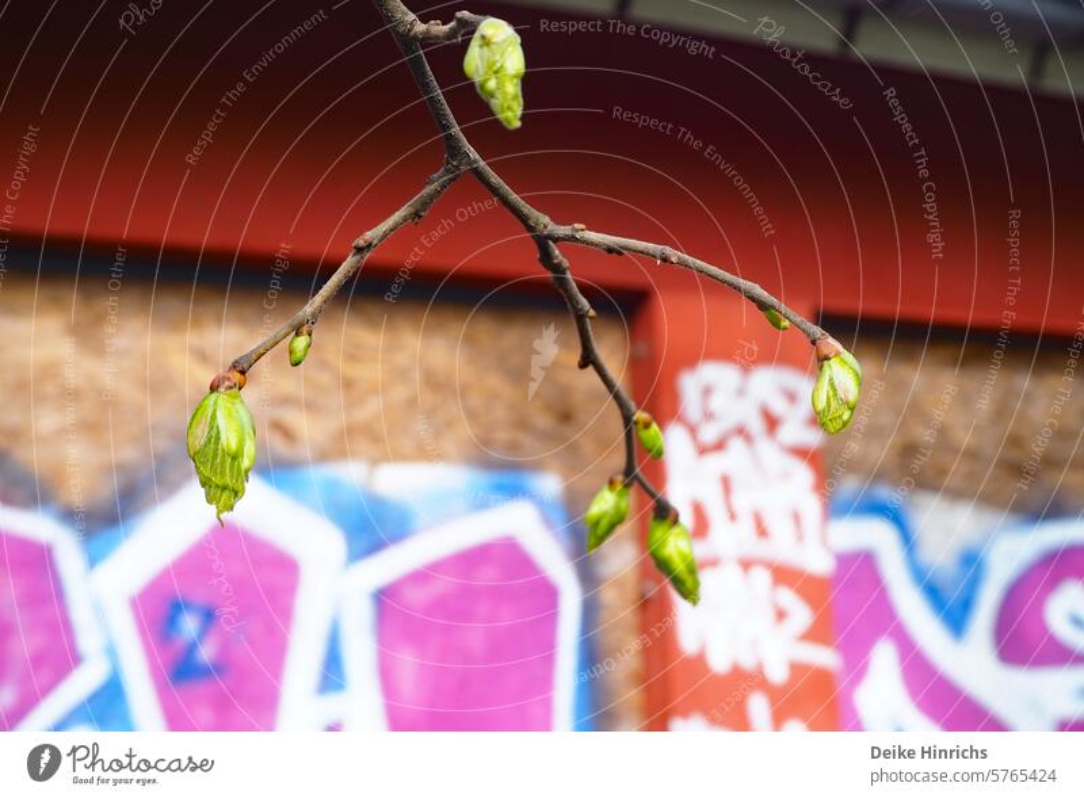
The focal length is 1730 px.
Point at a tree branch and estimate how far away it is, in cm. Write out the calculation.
Position in the image: (683, 263)
Opposite edges: (550, 225), (827, 333)
Size in pixels = √((827 − 550)² + (333 − 225)²) = 297 px
Physical size ≈ 5.3 cm
Depth = focal length × physical size / size in pixels = 1730 × 5.3 / 297 = 30.9 cm
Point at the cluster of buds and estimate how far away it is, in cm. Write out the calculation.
Position in the image: (222, 442)
Opposite edges: (220, 520), (225, 371)
Size in pixels = √((225 − 220)² + (520 − 371)²) = 149 px
Physical size ≈ 2.6 cm
Depth = focal length × physical size / size in pixels = 1730 × 2.6 / 149 = 30.2 cm
